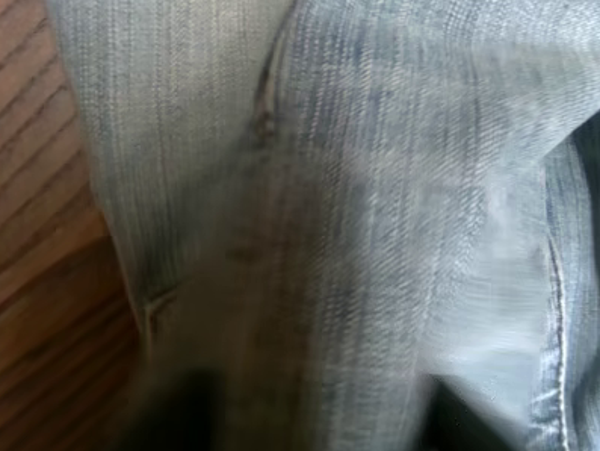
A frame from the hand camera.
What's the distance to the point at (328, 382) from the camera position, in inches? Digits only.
3.2
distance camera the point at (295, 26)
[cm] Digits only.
10.2
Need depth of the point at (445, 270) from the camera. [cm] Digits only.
8.6
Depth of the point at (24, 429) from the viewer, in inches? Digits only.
5.4
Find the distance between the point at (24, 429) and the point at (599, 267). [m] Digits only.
0.172
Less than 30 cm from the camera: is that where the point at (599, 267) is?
yep
